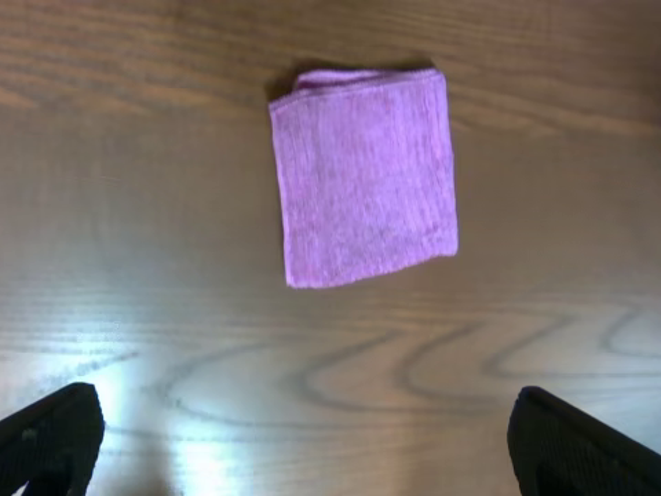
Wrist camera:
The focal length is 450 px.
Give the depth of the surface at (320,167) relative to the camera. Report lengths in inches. 13.3
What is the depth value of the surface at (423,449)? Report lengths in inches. 16.9
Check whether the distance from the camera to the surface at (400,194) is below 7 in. no
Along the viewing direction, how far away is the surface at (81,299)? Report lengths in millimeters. 320
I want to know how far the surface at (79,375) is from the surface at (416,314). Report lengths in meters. 0.283
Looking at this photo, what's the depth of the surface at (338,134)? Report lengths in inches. 13.4
